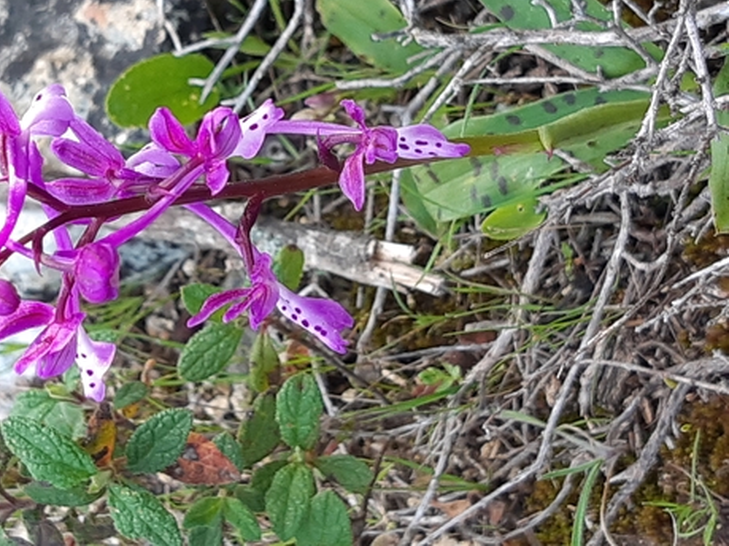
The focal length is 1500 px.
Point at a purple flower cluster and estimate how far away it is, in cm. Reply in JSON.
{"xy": [131, 181], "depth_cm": 25.1}
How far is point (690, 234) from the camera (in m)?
0.314
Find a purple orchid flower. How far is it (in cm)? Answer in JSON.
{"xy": [372, 145], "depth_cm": 26.0}
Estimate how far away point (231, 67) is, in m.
0.388
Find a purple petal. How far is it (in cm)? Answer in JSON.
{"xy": [316, 318], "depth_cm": 27.5}
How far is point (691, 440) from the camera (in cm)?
31.5
